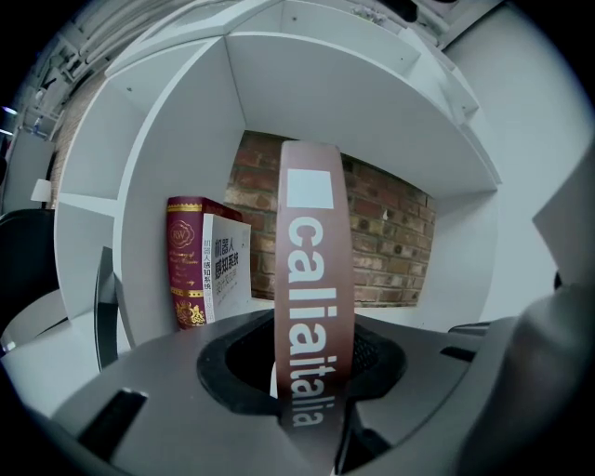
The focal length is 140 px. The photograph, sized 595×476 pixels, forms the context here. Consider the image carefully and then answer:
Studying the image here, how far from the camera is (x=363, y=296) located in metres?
0.449

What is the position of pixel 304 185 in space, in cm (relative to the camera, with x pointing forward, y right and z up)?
(6.6, 0.3, 2.7)

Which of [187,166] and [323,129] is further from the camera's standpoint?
[323,129]

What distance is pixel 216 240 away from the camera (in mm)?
139

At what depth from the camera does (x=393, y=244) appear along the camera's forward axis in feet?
1.491

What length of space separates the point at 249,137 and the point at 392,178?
514 mm

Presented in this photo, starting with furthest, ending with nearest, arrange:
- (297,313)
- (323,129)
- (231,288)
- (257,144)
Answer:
1. (257,144)
2. (323,129)
3. (231,288)
4. (297,313)

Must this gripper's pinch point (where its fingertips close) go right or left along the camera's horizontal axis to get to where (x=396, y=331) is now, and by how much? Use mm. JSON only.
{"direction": "right", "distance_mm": 38}

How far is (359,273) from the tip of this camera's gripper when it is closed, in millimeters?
388

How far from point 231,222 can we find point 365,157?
0.371 m

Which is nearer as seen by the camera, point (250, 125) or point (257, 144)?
point (250, 125)

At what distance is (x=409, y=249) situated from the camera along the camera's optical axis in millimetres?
468

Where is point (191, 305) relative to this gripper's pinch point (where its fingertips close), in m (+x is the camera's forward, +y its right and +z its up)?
(0.021, -0.131, -0.023)

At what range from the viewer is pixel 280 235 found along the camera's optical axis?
2.36 inches

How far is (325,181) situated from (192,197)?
0.140m

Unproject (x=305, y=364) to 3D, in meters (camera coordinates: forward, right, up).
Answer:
(0.050, 0.003, -0.055)

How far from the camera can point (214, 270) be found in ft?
0.445

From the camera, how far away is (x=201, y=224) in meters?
0.132

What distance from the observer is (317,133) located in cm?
28.5

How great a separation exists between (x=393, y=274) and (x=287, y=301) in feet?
1.828

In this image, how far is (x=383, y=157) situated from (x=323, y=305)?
1.339 ft

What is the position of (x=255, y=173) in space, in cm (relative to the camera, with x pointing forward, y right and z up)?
(37.8, -12.6, 19.4)

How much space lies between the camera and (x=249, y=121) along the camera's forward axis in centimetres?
26.9

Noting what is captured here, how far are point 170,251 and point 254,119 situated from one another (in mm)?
328

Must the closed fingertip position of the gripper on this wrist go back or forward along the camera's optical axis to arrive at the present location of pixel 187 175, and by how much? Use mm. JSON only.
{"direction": "forward", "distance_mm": 39}

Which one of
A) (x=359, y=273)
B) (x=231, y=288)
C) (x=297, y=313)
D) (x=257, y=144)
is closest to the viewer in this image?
(x=297, y=313)
